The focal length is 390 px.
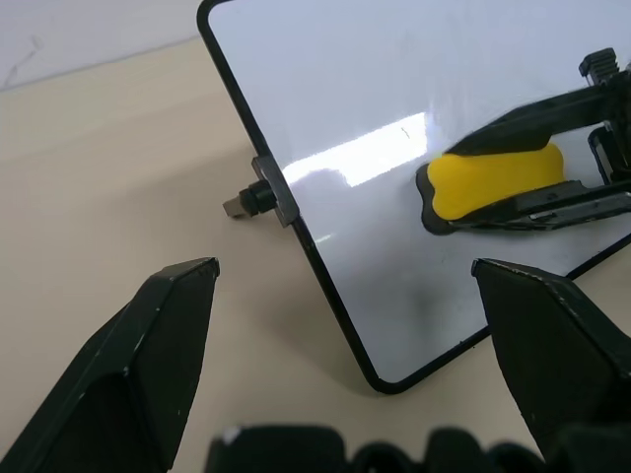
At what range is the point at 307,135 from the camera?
0.497 ft

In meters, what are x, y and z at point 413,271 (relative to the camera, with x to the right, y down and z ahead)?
(0.039, 0.013, 0.154)

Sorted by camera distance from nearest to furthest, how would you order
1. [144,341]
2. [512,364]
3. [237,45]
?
[144,341] < [512,364] < [237,45]

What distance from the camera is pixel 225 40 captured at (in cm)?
14.8

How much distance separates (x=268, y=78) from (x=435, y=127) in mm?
72

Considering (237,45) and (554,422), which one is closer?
(554,422)

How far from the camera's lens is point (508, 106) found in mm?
173

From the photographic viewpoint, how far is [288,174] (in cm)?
14.8

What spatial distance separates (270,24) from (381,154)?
2.66 inches

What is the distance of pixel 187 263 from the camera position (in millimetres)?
98

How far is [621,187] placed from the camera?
0.15 m

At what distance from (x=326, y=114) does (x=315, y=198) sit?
35 mm

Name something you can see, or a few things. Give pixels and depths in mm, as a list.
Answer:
- eraser (492, 180): 162 mm

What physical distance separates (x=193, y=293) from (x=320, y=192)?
0.252ft

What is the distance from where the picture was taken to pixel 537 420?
0.07 meters

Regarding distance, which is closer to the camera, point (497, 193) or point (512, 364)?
point (512, 364)

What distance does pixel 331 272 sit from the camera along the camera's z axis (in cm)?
14.7

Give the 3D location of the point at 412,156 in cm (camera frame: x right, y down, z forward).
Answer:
(4.0, -3.4, 16.0)
